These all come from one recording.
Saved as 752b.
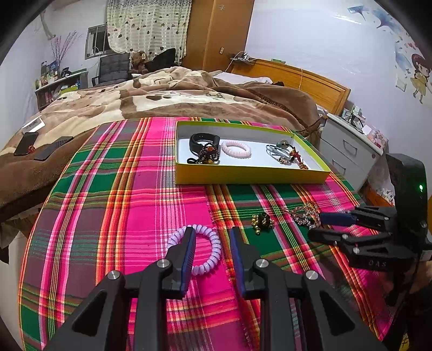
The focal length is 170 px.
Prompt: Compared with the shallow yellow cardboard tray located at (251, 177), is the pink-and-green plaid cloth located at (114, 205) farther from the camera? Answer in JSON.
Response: {"answer": false}

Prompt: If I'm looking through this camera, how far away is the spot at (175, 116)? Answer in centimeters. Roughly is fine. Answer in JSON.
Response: {"answer_cm": 57}

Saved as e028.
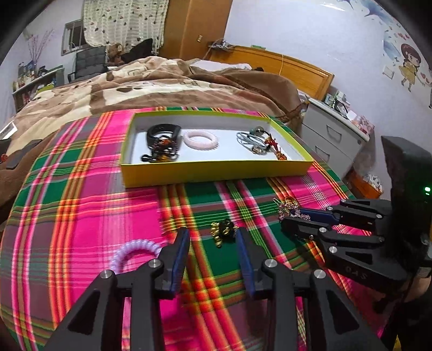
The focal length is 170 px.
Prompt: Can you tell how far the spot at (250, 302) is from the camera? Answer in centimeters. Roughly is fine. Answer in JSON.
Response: {"answer_cm": 11}

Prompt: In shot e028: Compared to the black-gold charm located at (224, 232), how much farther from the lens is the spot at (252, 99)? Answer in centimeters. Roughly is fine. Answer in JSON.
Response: {"answer_cm": 62}

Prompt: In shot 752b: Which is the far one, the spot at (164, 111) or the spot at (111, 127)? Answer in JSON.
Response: {"answer": "spot at (164, 111)"}

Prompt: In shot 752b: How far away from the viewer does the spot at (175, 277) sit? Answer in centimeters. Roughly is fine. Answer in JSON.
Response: {"answer_cm": 7}

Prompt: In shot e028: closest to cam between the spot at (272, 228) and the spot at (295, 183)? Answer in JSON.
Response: {"answer": "spot at (272, 228)"}

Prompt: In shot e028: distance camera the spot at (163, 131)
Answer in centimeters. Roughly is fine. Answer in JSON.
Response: {"answer_cm": 26}

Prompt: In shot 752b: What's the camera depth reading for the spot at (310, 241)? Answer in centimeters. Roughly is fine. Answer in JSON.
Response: {"answer_cm": 18}

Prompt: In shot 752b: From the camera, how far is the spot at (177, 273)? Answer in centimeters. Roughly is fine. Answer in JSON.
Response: {"answer_cm": 7}

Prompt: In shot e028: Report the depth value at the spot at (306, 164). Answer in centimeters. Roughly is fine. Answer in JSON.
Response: {"answer_cm": 24}

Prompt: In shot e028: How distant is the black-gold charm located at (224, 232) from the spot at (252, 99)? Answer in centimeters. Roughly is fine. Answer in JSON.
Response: {"answer_cm": 82}

